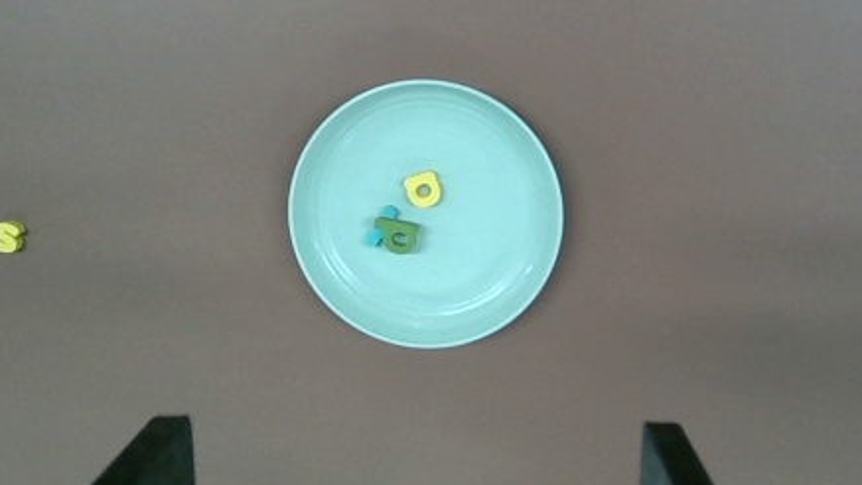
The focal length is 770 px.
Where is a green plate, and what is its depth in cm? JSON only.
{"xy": [334, 277], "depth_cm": 57.6}
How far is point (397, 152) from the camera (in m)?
0.565
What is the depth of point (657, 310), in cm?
57.6
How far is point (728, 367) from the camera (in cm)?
58.0
